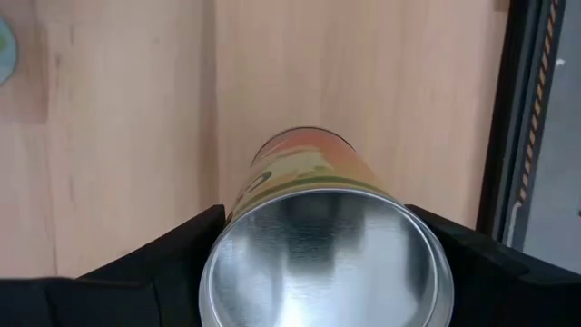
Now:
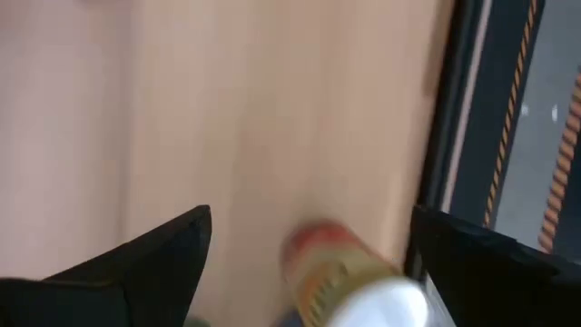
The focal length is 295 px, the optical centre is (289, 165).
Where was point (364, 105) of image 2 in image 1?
[444, 18]
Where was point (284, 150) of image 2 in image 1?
[367, 69]
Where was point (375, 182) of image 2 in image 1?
[457, 102]
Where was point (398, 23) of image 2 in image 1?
out of view
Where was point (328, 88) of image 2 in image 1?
[408, 0]
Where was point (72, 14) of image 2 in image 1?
out of view
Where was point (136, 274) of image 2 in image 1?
on the gripper
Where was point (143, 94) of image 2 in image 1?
[225, 16]
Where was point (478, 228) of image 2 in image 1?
on the gripper
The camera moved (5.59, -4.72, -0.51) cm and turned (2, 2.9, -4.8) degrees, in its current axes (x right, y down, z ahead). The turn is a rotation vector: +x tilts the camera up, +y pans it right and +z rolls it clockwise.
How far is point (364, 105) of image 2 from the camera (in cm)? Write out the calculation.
In image 1: (444, 18)
Lens distortion: small
Without the rotation = (444, 18) rotated by (-2, -2.9, 4.8) degrees = (434, 46)
Disparity in x = 434 - 364 = 70 px
Pixels from centre = 434 - 289 = 145 px
Depth = (focal length · move right - pixels from centre · move ahead) / disparity = (295 · 5.59 - 145 · (-0.51)) / 70 = (1649.05 - (-73.95)) / 70 = 1723 / 70 = 24.6 cm
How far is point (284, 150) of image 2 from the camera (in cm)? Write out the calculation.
In image 1: (367, 69)
Lens distortion: small
Without the rotation = (367, 69) rotated by (-2, -2.9, 4.8) degrees = (358, 87)
Disparity in x = 358 - 284 = 74 px
Pixels from centre = 358 - 289 = 69 px
Depth = (focal length · move right - pixels from centre · move ahead) / disparity = (295 · 5.59 - 69 · (-0.51)) / 74 = (1649.05 - (-35.19)) / 74 = 1684.24 / 74 = 22.8 cm
